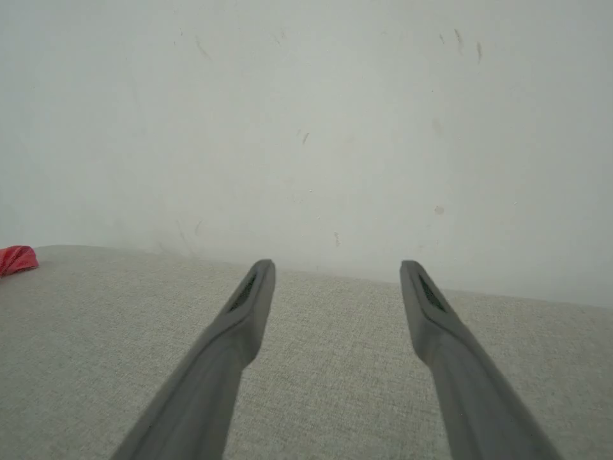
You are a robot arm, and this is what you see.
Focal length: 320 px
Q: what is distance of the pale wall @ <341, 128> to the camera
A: roughly 0.324 m
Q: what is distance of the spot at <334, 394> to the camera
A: roughly 0.186 m
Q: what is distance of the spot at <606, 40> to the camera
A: roughly 0.198 m
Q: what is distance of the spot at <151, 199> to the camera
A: roughly 0.521 m
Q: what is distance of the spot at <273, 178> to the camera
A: roughly 0.394 m
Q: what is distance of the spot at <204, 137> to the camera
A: roughly 0.413 m
